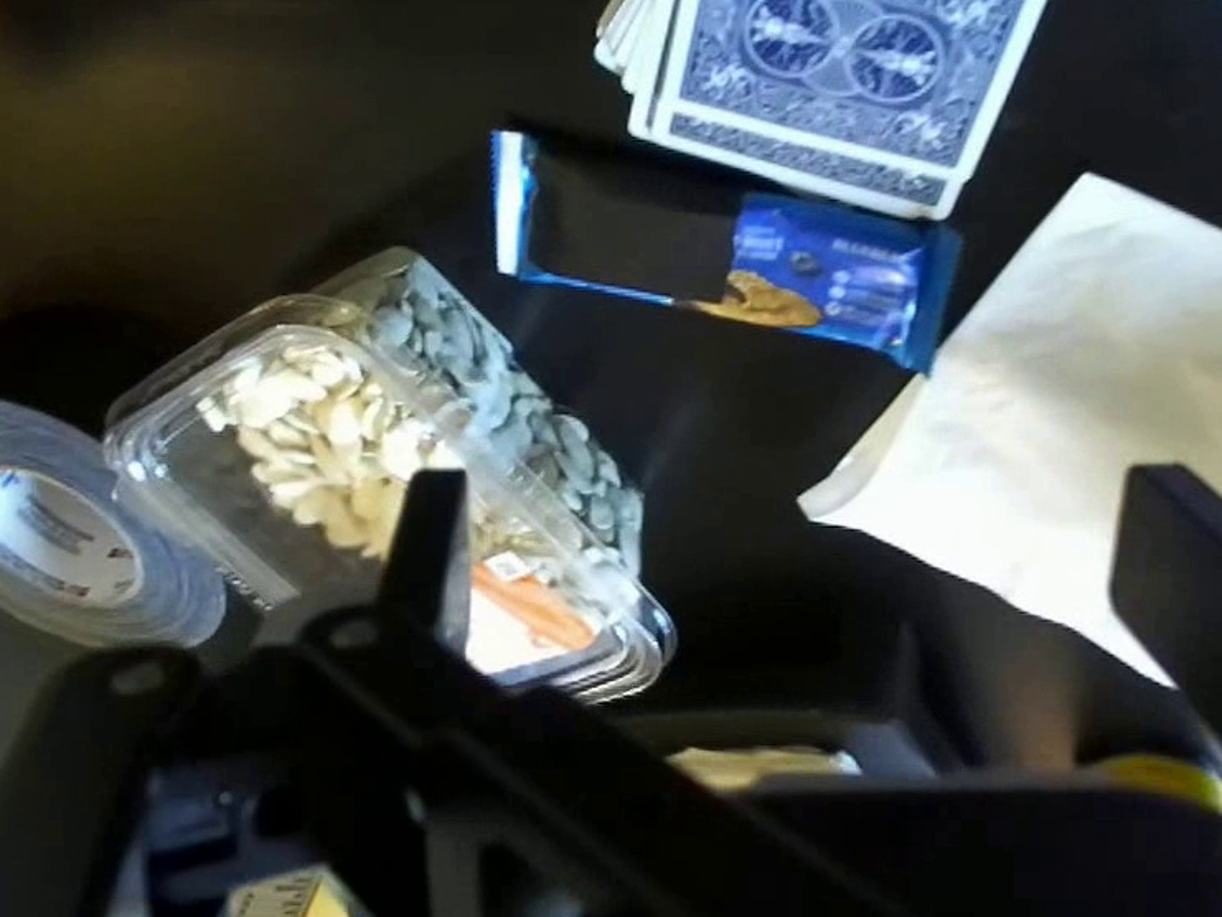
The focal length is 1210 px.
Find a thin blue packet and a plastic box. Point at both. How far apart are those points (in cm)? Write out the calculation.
Thin blue packet: at (650, 228), depth ≈ 36.6 cm
Plastic box: at (357, 388), depth ≈ 37.4 cm
Offset across the image ≈ 10.2 cm
Depth offset = 37.4 - 36.6 = 0.8 cm
Total distance = √(offset across the image² + depth offset²) = √(10.2² + 0.8²) = 10.2 cm
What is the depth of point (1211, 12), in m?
0.298
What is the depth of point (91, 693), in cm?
10.4
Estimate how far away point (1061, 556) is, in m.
0.426
